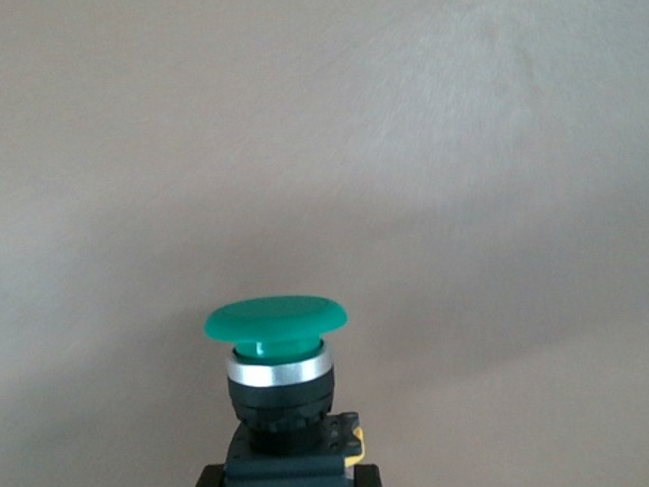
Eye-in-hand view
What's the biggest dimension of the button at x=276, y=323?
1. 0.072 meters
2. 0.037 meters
2
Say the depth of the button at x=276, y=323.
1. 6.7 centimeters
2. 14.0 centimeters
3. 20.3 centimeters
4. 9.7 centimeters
2
